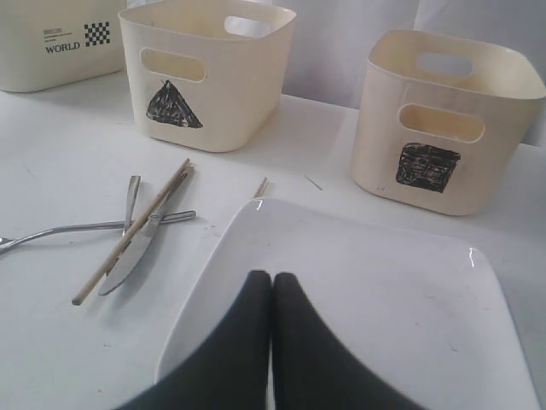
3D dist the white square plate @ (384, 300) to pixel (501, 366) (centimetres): 9.3
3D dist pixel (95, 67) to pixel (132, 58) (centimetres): 24.5
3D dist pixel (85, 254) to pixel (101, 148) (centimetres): 20.4
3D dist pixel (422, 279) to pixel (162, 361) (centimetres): 23.2
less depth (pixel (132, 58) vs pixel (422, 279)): pixel (422, 279)
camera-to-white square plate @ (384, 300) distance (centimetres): 35.4
